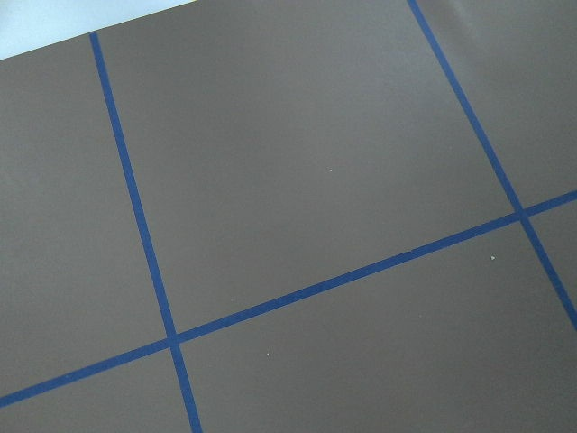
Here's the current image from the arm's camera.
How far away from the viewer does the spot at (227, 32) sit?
It's 0.536 metres away.
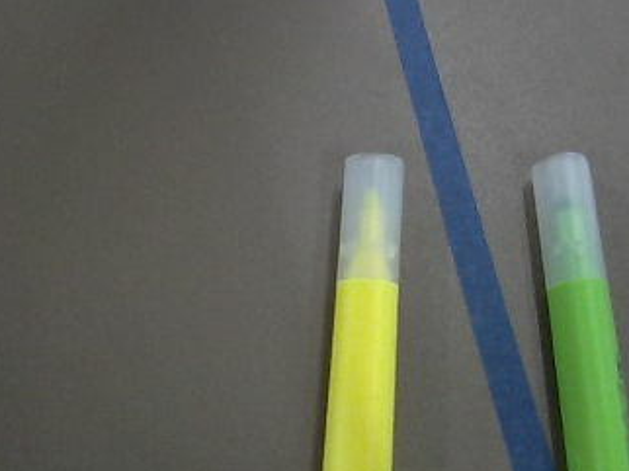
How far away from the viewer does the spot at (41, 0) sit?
It's 0.272 metres away.
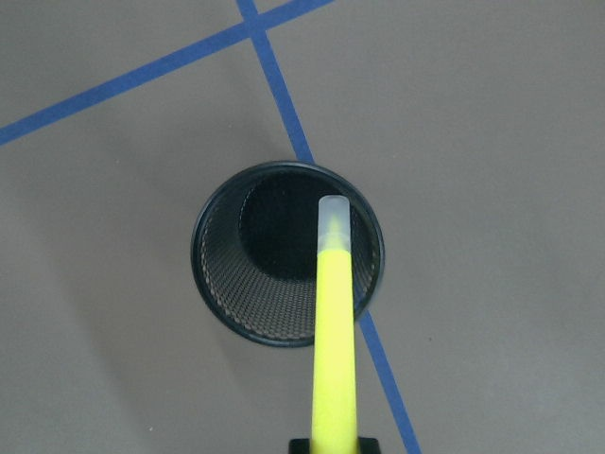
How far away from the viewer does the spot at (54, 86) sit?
It's 0.322 metres away.
